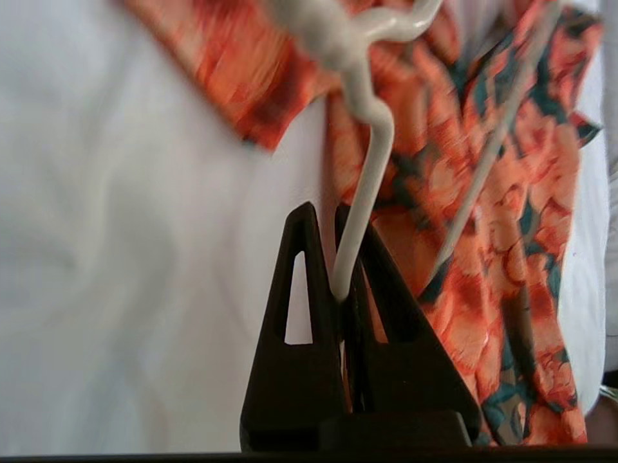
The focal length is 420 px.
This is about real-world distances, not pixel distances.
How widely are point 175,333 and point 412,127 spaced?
175mm

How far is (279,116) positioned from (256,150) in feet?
0.073

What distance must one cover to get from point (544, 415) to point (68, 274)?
0.465 metres

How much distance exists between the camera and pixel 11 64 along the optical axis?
0.123m

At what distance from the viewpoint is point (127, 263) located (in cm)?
14.7

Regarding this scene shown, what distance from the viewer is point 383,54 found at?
0.805 ft

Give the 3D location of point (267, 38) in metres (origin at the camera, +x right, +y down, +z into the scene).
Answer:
(-0.018, -0.084, 0.182)

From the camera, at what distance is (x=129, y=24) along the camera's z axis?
0.494 feet

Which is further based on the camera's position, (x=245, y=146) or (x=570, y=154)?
(x=570, y=154)

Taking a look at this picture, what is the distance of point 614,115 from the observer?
121.1 cm

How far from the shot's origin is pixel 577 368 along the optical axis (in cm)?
59.3

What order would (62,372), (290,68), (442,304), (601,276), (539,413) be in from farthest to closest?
1. (601,276)
2. (539,413)
3. (442,304)
4. (290,68)
5. (62,372)

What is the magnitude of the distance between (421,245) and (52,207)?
0.721 feet

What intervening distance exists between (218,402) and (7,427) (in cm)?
7.7

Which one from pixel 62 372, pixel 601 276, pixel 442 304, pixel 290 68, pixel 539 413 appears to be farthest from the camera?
pixel 601 276

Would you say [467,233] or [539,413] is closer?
[467,233]

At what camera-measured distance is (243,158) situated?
190 millimetres

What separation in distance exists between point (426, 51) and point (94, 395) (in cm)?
30.0

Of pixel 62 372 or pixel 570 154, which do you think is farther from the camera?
pixel 570 154

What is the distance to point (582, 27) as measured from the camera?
51.8 cm

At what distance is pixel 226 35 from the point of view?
0.554ft

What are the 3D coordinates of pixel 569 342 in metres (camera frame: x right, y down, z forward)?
(0.342, 0.146, 0.560)

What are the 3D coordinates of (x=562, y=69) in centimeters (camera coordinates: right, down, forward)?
(29.2, -18.7, 49.3)
